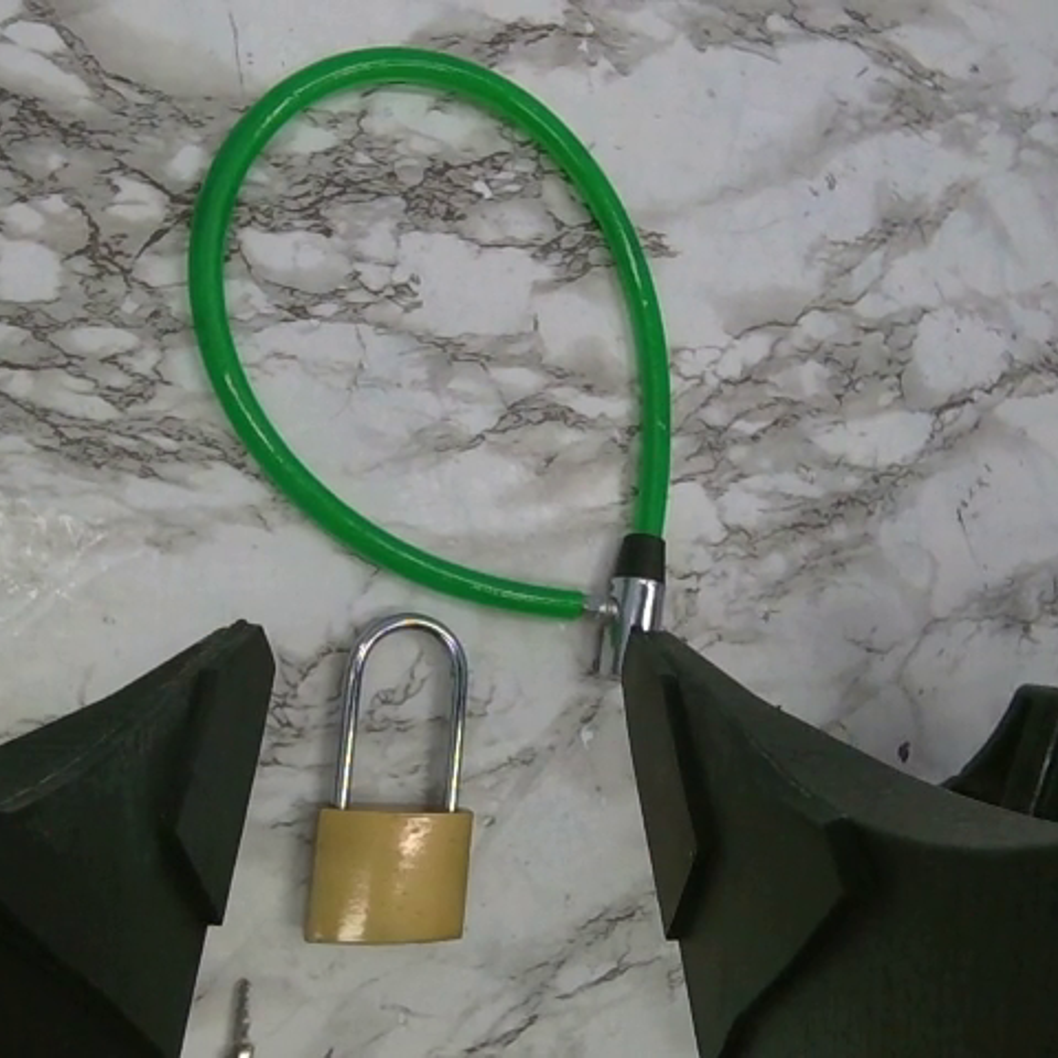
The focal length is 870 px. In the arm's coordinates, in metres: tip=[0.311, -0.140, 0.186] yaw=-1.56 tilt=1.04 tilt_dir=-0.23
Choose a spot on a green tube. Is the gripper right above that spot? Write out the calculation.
Green tube: at (371, 67)
Spot straight below the gripper: (286, 646)
Error right in the image ≈ 0.023 m
Error up in the image ≈ 0.216 m
Image right, in the arm's axes = (cos(yaw), sin(yaw)) = (cos(-1.56), sin(-1.56)) = (0.011, -1.000)
Image up, in the arm's axes = (-sin(yaw), cos(yaw)) = (1.000, 0.011)
Move = error right × image right + error up × image up = 0.023 × (0.011, -1.000) + 0.216 × (1.000, 0.011) = (0.216, -0.021) m
Goal = tip + move = (0.311, -0.140) + (0.216, -0.021) = (0.527, -0.161) m
Distance to move = √(0.216² + (-0.021)²) = 0.217 m
Lined up (within 0.02 m)? 0.217 ≥ 0.02, so no
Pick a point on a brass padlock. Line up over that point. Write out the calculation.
Brass padlock: at (391, 865)
Spot straight below the gripper: (286, 646)
Error right in the image ≈ 0.035 m
Error up in the image ≈ -0.076 m
Image right, in the arm's axes = (cos(yaw), sin(yaw)) = (cos(-1.56), sin(-1.56)) = (0.011, -1.000)
Image up, in the arm's axes = (-sin(yaw), cos(yaw)) = (1.000, 0.011)
Move = error right × image right + error up × image up = 0.035 × (0.011, -1.000) + (-0.076) × (1.000, 0.011) = (-0.076, -0.036) m
Goal = tip + move = (0.311, -0.140) + (-0.076, -0.036) = (0.235, -0.176) m
Distance to move = √((-0.076)² + (-0.036)²) = 0.084 m
Lined up already (within 0.02 m)? 0.084 ≥ 0.02, so no
